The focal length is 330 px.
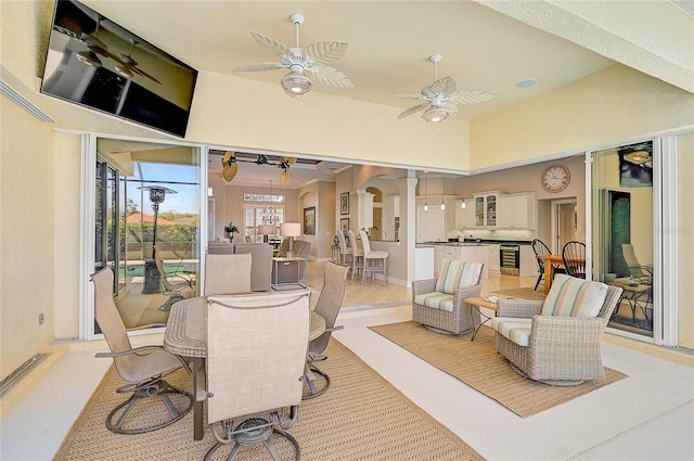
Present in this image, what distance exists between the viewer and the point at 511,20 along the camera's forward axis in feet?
9.29

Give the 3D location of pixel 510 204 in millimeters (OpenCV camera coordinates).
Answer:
(4264, -680, 8602)

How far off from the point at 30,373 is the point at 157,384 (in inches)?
47.6

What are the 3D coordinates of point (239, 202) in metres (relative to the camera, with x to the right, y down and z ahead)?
(-4.15, -1.08, 12.66)

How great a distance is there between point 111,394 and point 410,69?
4.23 metres

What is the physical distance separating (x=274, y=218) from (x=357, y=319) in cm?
924

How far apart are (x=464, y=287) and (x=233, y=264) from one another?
2641mm

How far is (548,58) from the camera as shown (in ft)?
11.5

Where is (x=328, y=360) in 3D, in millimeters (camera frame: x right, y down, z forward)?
(-185, 1272, 3217)

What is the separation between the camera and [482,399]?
2.51m

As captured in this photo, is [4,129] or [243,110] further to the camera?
[243,110]

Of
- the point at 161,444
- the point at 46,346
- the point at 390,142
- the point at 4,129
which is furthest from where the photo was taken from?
the point at 390,142

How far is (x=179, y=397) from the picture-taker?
252 centimetres

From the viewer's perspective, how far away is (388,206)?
955cm

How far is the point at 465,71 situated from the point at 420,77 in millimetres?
521

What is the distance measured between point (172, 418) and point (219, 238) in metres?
10.4

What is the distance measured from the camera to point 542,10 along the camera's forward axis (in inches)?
76.8

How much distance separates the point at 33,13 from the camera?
236 cm

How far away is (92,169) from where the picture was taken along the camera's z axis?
141 inches

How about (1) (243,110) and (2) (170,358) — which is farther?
(1) (243,110)

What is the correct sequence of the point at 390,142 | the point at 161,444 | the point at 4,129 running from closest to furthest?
1. the point at 161,444
2. the point at 4,129
3. the point at 390,142

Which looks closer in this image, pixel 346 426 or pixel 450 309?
pixel 346 426

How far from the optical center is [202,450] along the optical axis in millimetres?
1930
